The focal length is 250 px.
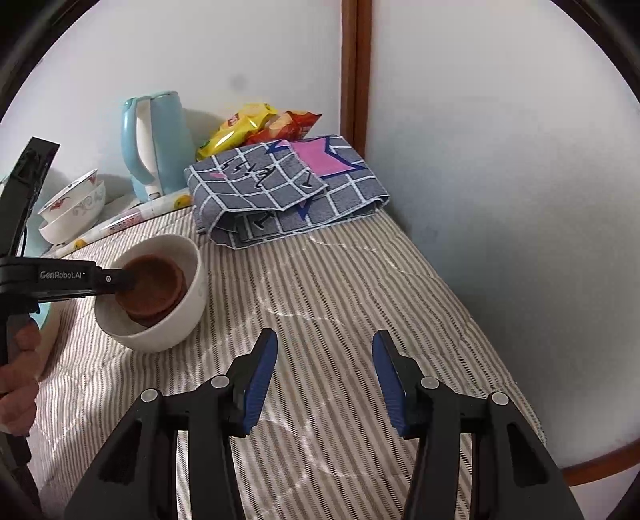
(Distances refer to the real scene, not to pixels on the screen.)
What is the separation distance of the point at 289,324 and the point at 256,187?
0.657 feet

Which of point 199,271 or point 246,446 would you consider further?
point 199,271

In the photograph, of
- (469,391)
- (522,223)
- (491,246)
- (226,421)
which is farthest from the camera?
(491,246)

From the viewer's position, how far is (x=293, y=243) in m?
0.295

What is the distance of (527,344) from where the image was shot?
25.0 cm

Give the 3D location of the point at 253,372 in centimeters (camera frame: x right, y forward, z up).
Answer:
(-2.6, 8.2, -3.6)

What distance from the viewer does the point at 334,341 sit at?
209 mm

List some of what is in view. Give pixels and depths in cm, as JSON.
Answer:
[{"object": "light blue kettle", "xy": [156, 148], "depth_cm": 30.2}, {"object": "white bowl", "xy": [176, 324], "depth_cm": 15.9}, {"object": "brown bowl", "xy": [152, 288], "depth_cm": 18.6}, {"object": "folded grey checked cloth", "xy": [280, 192], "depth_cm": 31.7}]

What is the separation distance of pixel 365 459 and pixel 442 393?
4.72 inches

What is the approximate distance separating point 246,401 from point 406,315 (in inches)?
7.52

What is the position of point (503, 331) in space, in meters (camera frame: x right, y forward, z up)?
(0.273, 0.297, -0.090)

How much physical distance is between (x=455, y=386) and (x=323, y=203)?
269mm

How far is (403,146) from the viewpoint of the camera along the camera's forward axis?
1.375 ft

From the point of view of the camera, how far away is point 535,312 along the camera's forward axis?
23.4cm

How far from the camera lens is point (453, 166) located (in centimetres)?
32.0

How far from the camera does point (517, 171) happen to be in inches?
8.43

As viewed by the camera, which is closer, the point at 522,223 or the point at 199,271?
the point at 199,271

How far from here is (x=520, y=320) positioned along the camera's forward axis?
26.1cm
